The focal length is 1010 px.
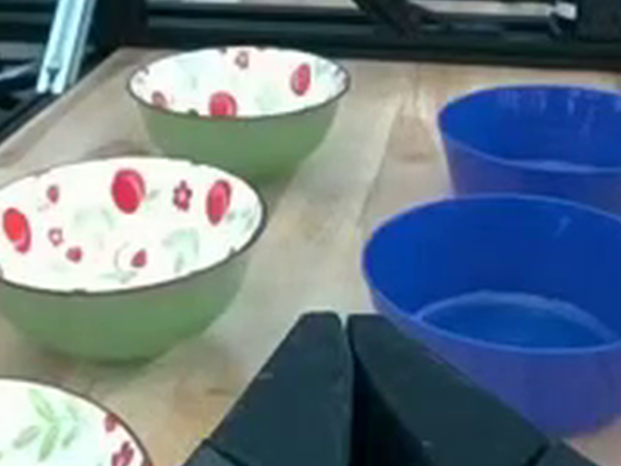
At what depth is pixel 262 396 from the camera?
8.5 cm

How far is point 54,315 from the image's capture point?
0.37 metres

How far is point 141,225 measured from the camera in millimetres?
450

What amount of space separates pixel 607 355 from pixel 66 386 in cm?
20.0

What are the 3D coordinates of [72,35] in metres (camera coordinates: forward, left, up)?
(0.724, 0.174, 0.144)

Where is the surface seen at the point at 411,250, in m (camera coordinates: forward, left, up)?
(0.424, -0.041, -0.007)

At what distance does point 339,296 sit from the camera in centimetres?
45.2

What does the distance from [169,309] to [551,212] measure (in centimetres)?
16.8

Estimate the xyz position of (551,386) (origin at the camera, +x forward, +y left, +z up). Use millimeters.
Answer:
(346, -81, -52)

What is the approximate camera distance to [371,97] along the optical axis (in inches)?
26.88

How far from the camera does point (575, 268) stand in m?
0.43

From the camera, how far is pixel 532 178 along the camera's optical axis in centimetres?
46.5

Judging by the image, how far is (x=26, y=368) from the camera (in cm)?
40.0

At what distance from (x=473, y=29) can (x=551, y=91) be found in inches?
8.18

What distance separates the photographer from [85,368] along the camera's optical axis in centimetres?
40.0

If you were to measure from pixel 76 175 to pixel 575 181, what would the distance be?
0.23 m
